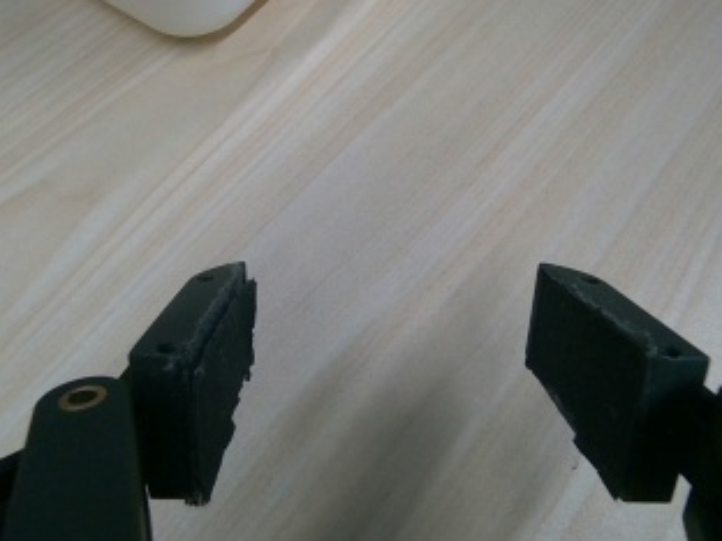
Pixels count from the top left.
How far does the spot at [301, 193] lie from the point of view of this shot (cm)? 15.6 cm
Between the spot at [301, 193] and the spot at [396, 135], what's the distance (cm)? 3.7 cm
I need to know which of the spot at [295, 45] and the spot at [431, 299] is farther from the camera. the spot at [295, 45]
